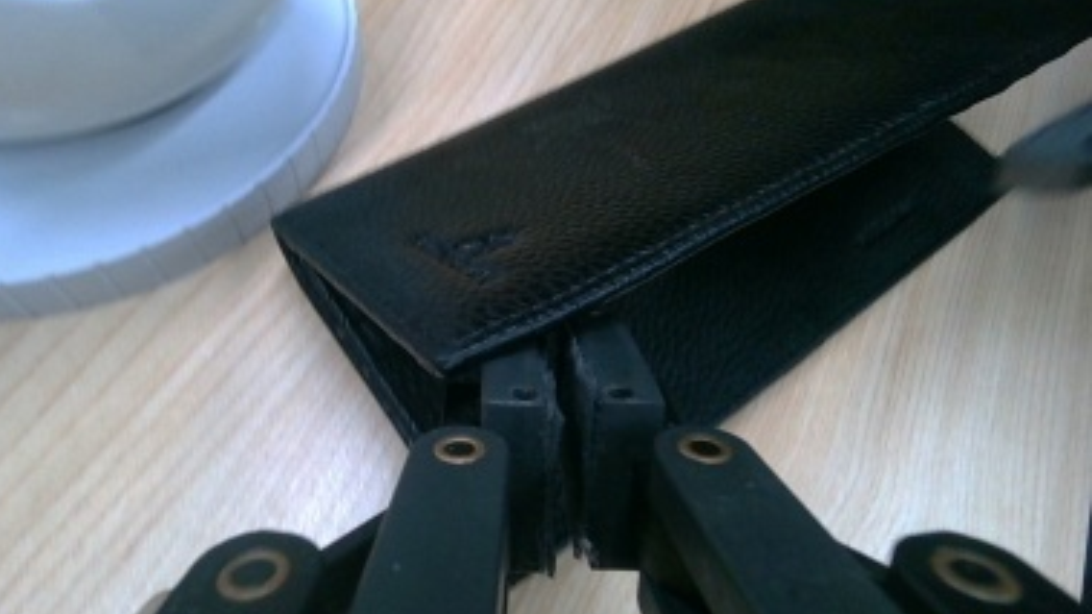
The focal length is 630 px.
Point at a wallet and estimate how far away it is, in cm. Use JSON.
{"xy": [704, 200], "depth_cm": 9.8}
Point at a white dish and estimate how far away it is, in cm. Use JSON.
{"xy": [38, 229], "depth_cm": 14.1}
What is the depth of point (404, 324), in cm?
9.0
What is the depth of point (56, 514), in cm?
12.6
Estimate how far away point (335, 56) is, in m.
0.173
